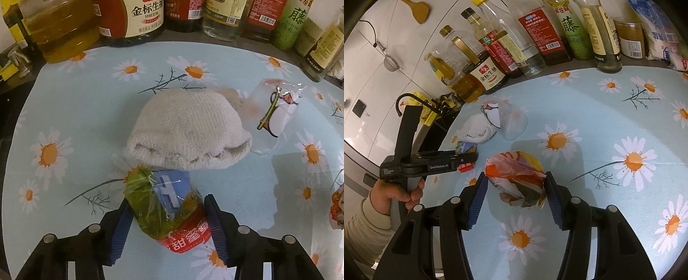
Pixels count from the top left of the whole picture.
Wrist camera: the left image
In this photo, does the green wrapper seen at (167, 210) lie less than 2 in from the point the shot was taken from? nope
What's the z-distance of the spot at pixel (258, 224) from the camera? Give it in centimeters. approx. 11.9 cm
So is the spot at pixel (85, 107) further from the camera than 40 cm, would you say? nope
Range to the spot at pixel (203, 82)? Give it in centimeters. approx. 17.7 cm
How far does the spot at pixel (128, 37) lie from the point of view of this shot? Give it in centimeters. approx. 18.7 cm
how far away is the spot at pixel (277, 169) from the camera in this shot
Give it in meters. approx. 0.139 m
